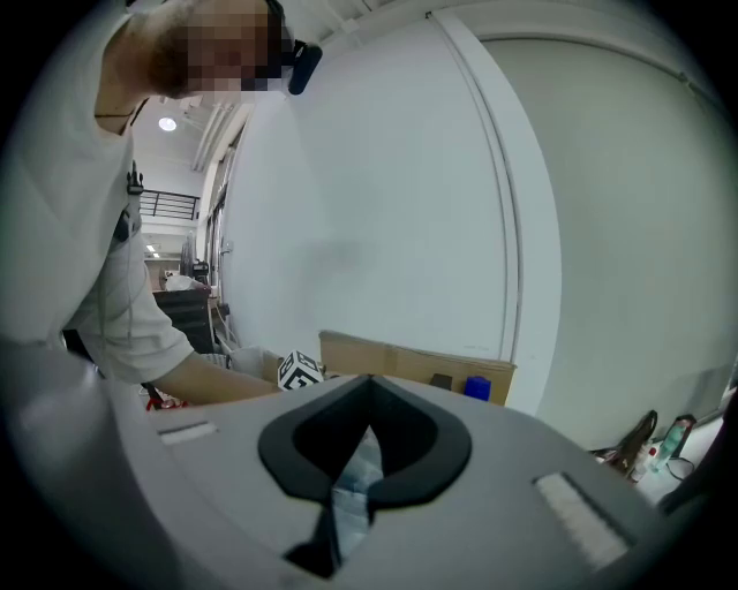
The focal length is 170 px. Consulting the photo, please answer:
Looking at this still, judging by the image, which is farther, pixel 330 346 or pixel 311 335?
pixel 311 335

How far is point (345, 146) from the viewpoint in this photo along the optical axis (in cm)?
58.7

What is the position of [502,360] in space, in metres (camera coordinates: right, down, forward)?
(0.315, 0.166, 0.344)

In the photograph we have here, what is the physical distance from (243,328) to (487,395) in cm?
152.4

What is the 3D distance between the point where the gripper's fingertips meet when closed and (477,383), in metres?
0.344

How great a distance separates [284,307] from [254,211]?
770 millimetres

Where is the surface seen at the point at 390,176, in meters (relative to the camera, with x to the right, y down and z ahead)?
(0.063, -0.368, 0.501)

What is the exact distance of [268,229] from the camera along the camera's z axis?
0.904 metres

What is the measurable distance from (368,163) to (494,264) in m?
0.525

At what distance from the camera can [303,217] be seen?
720mm

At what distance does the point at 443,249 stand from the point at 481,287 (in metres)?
0.138

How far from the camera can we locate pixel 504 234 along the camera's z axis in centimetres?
34.8

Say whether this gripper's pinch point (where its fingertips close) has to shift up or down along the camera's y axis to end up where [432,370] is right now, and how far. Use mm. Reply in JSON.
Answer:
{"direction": "down", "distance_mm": 154}

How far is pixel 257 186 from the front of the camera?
1.015 m

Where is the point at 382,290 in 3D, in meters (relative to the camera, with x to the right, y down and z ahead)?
(0.035, 0.000, 0.533)

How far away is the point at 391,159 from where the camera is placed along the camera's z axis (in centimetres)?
49.4

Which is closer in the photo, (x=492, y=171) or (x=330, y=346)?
(x=492, y=171)

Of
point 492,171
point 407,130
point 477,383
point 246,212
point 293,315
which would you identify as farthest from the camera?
point 246,212

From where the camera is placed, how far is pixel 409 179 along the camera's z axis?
1.540ft

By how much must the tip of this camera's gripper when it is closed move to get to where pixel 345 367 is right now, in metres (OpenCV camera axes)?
(-0.083, 0.218, 0.479)

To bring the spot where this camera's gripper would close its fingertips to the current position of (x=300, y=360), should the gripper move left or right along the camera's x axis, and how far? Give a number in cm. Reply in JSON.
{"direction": "left", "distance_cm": 13.4}

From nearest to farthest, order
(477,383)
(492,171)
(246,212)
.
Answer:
(477,383)
(492,171)
(246,212)

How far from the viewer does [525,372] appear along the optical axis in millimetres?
302

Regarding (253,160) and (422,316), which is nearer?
(422,316)

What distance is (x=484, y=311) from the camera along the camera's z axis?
0.384m

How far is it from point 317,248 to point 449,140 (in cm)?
59.5

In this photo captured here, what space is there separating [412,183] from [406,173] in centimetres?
4.5
